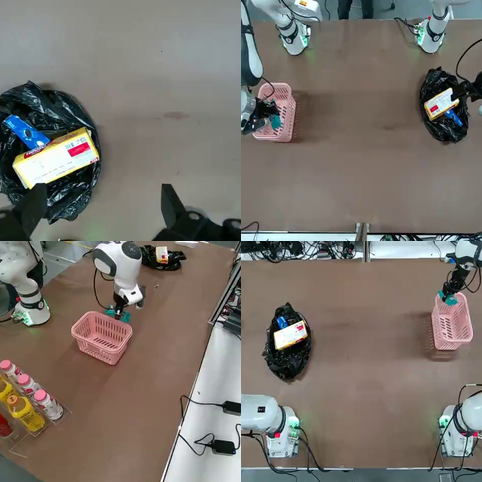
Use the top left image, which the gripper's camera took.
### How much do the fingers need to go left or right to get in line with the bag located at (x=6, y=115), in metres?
0.273 left

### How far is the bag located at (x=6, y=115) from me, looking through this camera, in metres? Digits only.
0.491

